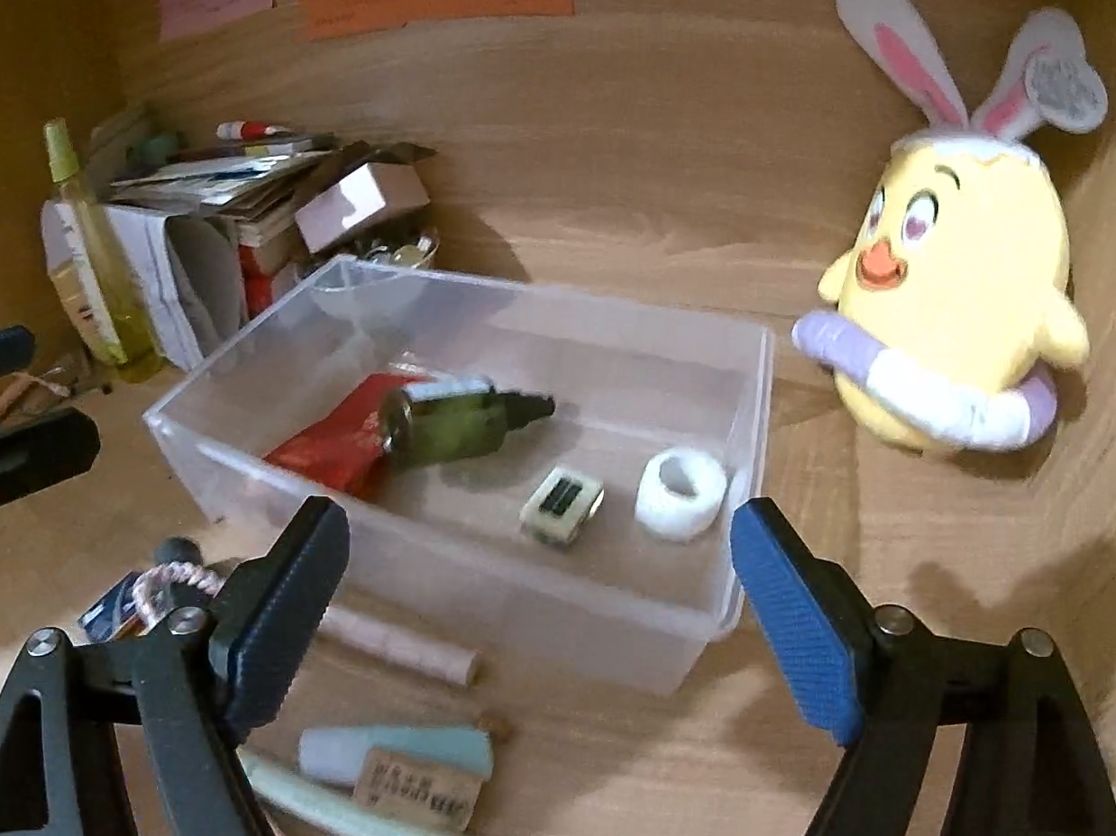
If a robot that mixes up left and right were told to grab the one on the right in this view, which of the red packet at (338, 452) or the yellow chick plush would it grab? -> the red packet
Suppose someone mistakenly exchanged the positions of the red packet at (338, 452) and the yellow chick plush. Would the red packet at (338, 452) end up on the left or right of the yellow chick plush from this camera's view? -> right
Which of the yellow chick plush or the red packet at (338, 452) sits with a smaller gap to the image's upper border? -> the yellow chick plush
